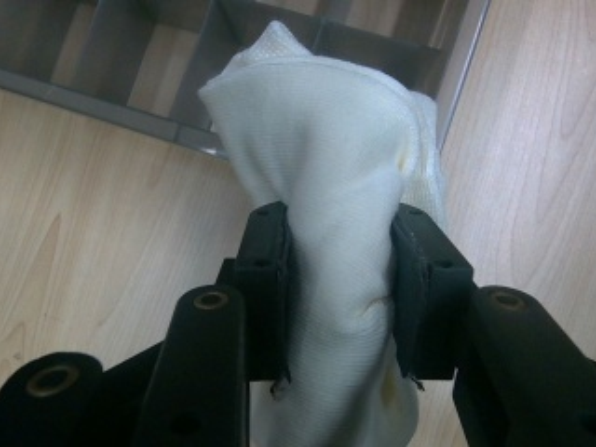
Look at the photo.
distance between the white bunched cloth near x=332, y=159 and the point at x=272, y=276 (cm) = 3
the point at x=142, y=276 farther than the white bunched cloth near x=332, y=159 by (cm) = 16
estimated 3D distance, the point at x=36, y=58 to the point at x=451, y=198 (cm) = 27
lens-to-point at x=393, y=190 distance (cm) = 9
